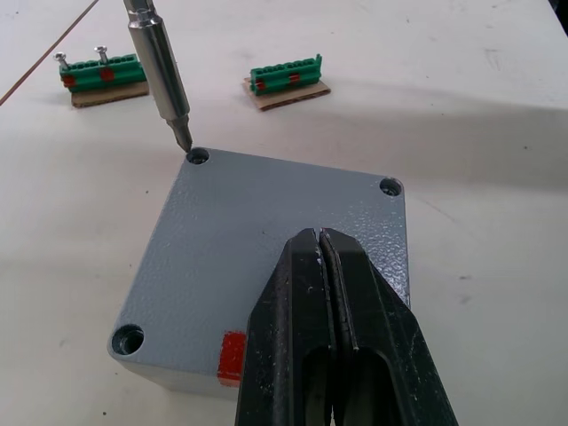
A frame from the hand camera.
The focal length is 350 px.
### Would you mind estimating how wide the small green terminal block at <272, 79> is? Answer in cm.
About 1.4 centimeters across.

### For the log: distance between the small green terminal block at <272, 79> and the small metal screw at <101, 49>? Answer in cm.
About 9.9 centimeters.

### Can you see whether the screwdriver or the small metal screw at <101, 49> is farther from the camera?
The small metal screw is deeper.

